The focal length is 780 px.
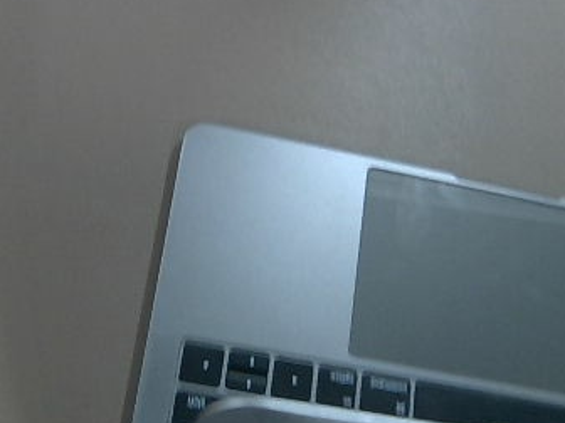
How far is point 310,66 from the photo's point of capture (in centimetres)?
37.0

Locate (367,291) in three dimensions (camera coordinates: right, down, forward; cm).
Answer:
(3.7, 3.5, 34.4)

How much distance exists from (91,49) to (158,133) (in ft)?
0.161

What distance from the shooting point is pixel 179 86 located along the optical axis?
352 millimetres

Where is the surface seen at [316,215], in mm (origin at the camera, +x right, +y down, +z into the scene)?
(15, 2, 347)

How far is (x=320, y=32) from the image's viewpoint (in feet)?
1.230

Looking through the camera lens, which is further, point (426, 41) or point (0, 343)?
point (426, 41)

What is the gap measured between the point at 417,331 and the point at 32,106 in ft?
0.635

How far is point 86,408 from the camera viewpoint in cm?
31.2

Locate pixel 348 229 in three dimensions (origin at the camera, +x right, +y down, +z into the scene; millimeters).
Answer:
(29, 8, 349)

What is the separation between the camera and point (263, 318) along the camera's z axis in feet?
1.085

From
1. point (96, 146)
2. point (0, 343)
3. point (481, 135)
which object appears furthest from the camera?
point (481, 135)

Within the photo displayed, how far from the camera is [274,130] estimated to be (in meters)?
0.358

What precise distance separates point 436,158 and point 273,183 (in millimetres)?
83

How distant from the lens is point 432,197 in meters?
0.362

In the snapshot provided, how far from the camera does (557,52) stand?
1.333 ft

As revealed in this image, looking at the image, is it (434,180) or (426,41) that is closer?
(434,180)

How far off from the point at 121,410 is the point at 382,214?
141 mm

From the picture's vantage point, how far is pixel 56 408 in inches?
12.18

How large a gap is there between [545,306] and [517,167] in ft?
0.224

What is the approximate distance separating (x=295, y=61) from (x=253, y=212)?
7.9 cm

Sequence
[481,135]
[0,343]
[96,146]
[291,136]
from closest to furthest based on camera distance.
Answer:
[0,343] → [96,146] → [291,136] → [481,135]
